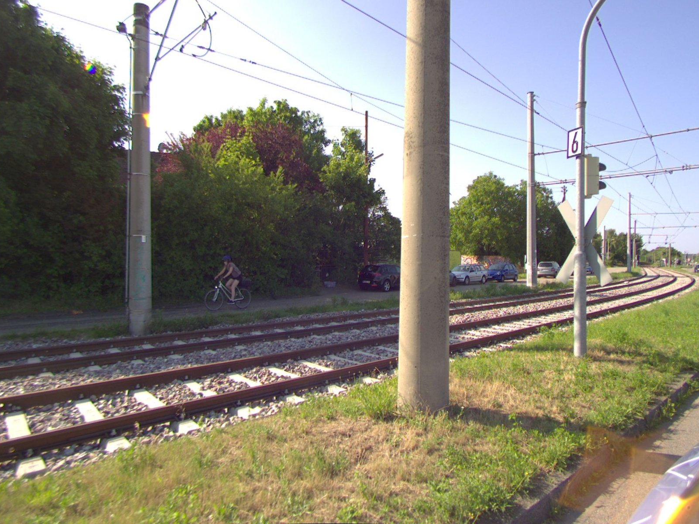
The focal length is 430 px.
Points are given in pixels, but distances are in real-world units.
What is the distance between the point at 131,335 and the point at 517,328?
30.4ft

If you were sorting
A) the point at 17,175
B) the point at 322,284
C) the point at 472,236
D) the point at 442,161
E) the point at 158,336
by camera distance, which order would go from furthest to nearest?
the point at 472,236, the point at 322,284, the point at 17,175, the point at 158,336, the point at 442,161

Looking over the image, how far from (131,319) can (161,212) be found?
7.99 m

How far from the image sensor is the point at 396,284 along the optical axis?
23.8m

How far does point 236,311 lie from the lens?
13988 mm

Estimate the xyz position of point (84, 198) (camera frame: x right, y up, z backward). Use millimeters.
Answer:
(-9204, 2119, -14723)

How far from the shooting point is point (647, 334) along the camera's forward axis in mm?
8163

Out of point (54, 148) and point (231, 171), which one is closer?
point (54, 148)

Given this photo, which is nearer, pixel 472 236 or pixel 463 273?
pixel 463 273

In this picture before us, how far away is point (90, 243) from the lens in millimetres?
15168

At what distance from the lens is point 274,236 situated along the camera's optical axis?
1981 centimetres

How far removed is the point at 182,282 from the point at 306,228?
7427 millimetres

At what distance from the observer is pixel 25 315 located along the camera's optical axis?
1310cm

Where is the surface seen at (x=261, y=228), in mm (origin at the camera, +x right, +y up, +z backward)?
(-3861, 1441, -18928)

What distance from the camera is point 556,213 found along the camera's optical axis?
59857 millimetres

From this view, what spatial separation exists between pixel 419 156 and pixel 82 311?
1426 cm

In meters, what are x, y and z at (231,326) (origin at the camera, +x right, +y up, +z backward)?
(-3.04, -1.59, -11.03)

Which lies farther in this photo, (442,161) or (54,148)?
(54,148)

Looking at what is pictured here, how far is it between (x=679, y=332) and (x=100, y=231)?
17266mm

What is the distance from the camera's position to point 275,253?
2091 cm

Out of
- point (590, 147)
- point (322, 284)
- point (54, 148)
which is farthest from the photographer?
point (322, 284)

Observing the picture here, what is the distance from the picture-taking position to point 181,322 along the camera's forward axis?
10.4 meters

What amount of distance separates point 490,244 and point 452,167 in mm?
62881
